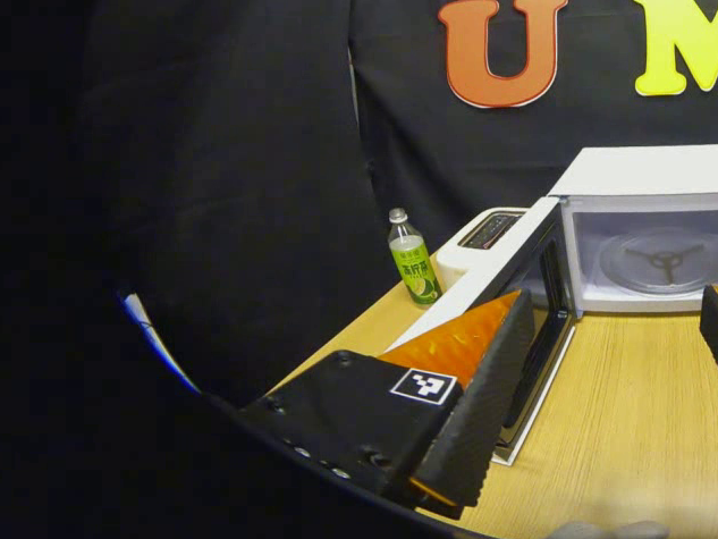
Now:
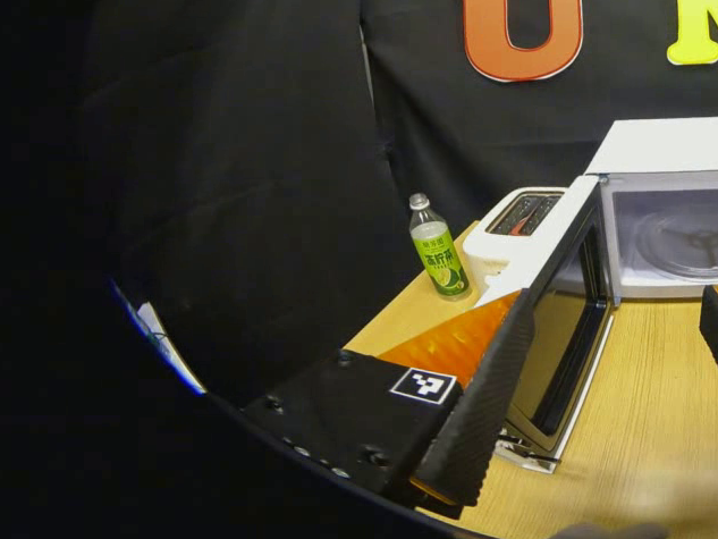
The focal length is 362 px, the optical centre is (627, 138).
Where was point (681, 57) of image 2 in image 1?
[648, 88]
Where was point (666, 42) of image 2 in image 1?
[635, 74]
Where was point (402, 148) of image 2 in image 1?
[383, 166]
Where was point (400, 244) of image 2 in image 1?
[379, 255]
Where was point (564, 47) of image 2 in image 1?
[539, 76]
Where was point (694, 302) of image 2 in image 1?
[653, 316]
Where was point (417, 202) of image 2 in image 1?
[397, 216]
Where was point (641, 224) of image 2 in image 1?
[606, 244]
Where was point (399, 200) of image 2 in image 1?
[379, 214]
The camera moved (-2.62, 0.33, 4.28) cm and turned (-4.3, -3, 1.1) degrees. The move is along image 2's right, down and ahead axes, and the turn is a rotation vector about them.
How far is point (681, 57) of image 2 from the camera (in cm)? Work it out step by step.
Match in image 1: (648, 88)
Lens distortion: too large to triangulate
Estimated depth ~ 70.8 cm
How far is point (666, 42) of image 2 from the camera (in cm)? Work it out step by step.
Match in image 1: (635, 74)
Lens distortion: too large to triangulate
Estimated depth ~ 70.1 cm
